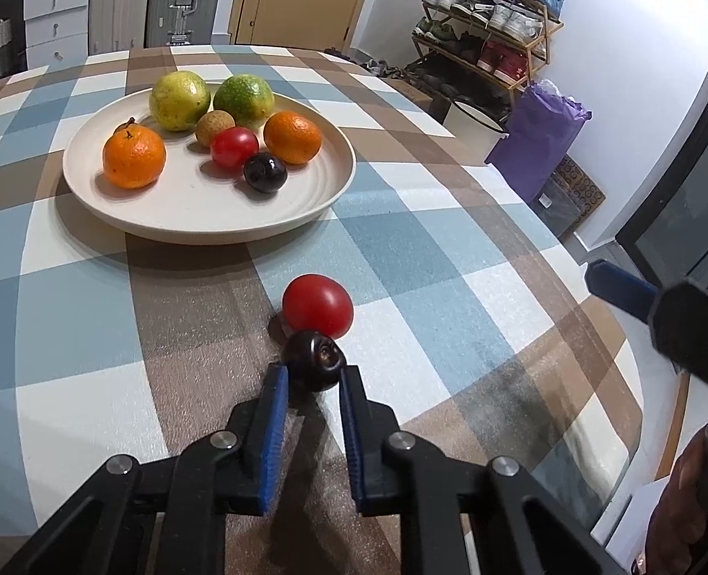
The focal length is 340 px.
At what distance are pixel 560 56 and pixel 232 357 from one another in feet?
6.495

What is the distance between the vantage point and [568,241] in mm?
1522

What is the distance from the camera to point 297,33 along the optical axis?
2.224 m

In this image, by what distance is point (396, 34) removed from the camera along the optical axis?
6.944ft

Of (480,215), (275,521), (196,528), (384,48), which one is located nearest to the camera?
(196,528)

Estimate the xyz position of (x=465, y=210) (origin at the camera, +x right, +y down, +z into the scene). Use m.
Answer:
(0.114, -0.077, 0.329)

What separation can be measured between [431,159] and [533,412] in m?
0.299

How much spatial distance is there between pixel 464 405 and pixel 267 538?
13.1cm

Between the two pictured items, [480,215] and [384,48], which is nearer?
[480,215]

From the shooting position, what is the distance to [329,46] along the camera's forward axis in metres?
2.445

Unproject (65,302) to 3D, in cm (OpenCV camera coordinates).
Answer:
(-15.5, 0.8, 13.6)

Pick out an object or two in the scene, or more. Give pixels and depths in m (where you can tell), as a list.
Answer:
- purple bag [537,133]: 1.264 m
- cream plate [190,205]: 0.205 m
- shoe rack [485,33]
- dark plum [314,359]: 0.143 m
- red tomato [318,306]: 0.161 m

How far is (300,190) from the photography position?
25.0 centimetres

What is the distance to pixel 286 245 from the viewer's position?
0.216m

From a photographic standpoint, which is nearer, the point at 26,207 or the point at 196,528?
the point at 196,528

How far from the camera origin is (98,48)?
1.135m

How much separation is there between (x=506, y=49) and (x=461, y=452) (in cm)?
180.5

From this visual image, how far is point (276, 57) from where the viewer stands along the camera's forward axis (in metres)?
0.485
